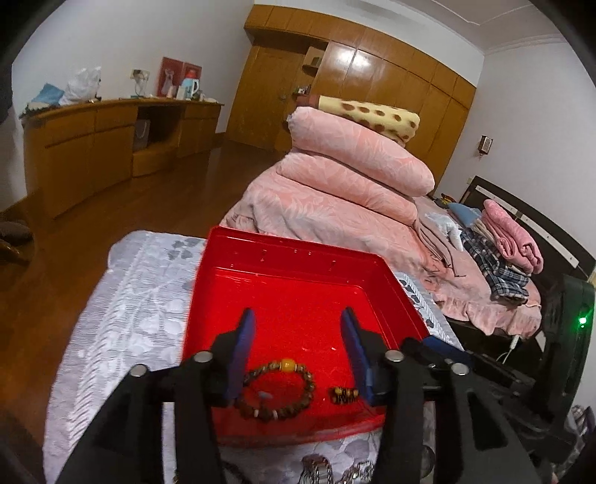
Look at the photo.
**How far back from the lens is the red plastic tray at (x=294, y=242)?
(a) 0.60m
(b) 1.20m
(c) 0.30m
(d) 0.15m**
c

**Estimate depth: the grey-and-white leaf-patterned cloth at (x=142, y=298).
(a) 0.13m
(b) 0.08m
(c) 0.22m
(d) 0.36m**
c

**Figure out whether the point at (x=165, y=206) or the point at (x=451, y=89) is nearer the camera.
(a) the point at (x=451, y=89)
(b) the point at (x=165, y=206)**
b

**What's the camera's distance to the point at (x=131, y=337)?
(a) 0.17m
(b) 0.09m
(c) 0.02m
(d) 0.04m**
a

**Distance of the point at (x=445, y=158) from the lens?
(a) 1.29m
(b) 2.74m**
b

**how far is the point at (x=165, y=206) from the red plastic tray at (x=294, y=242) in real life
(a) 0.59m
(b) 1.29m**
b

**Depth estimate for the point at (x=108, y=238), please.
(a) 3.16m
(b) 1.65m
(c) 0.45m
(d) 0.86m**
d

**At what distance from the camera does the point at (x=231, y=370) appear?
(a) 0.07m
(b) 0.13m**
a

